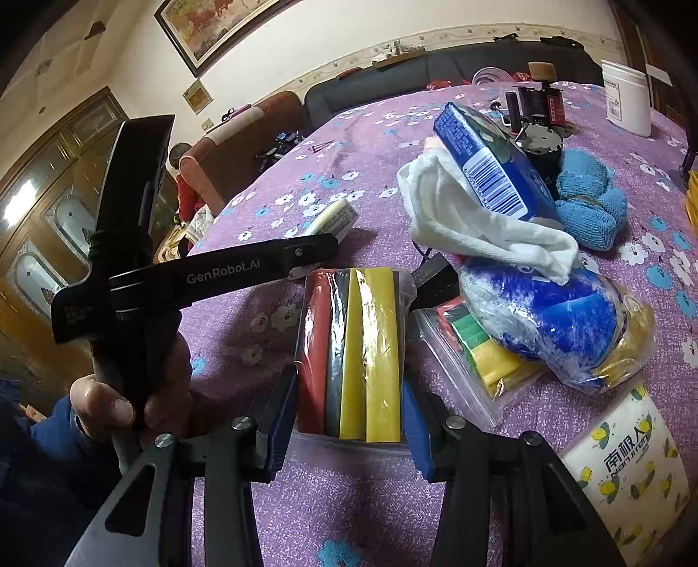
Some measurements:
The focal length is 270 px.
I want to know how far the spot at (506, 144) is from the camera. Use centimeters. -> 9.1 centimeters
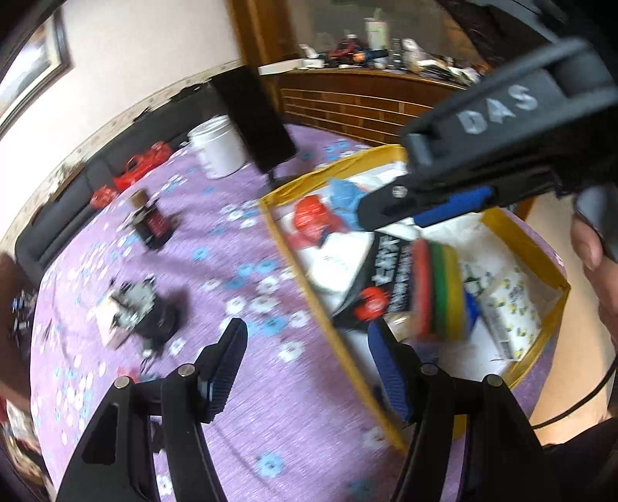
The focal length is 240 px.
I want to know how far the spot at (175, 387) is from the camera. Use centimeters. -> 6.2 centimeters
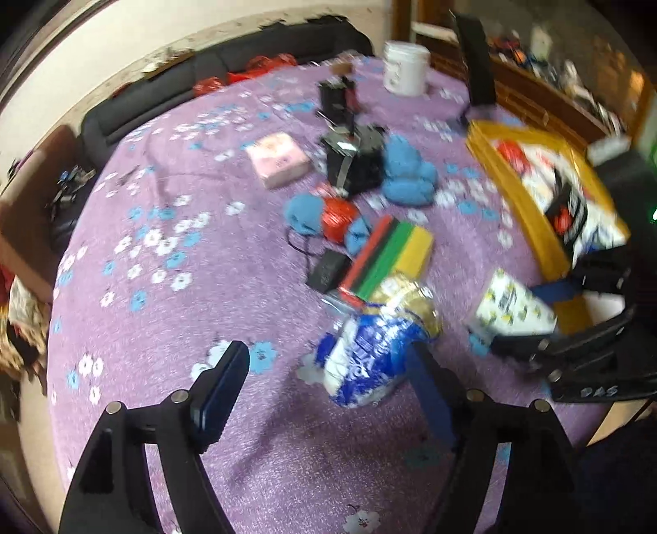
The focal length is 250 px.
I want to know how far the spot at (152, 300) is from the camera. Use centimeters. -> 19.6 centimeters
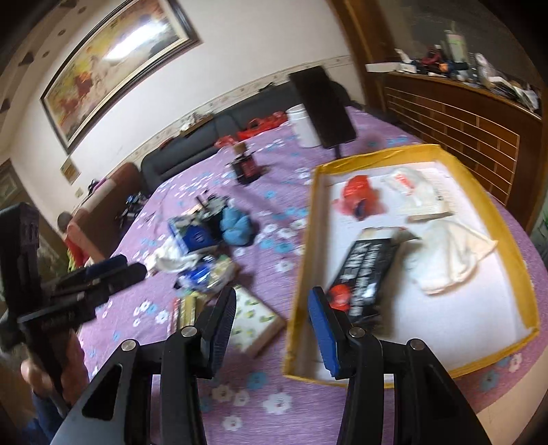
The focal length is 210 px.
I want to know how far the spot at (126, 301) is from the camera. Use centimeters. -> 35.1 centimeters
